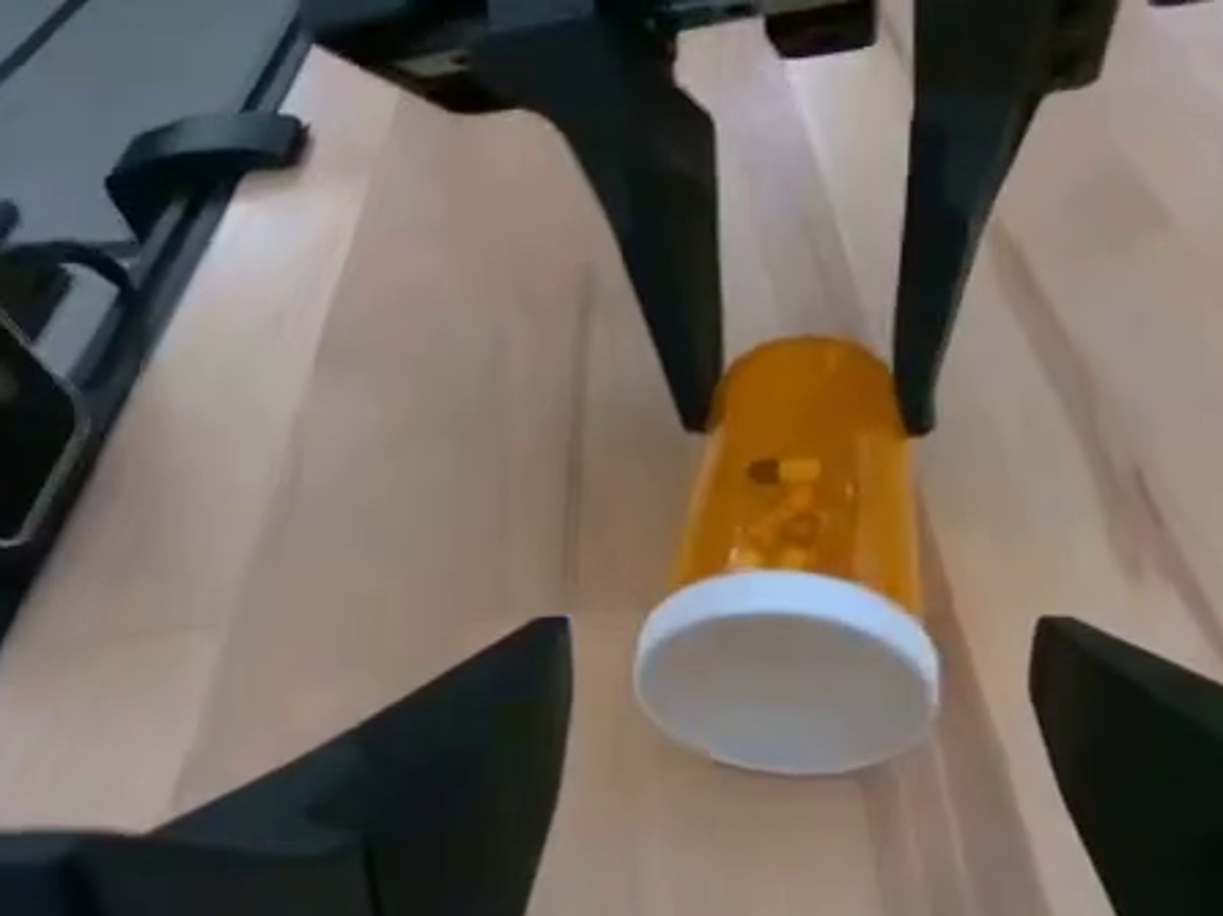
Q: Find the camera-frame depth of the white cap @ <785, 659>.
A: 12.7 cm
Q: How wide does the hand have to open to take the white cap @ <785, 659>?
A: 4.4 cm
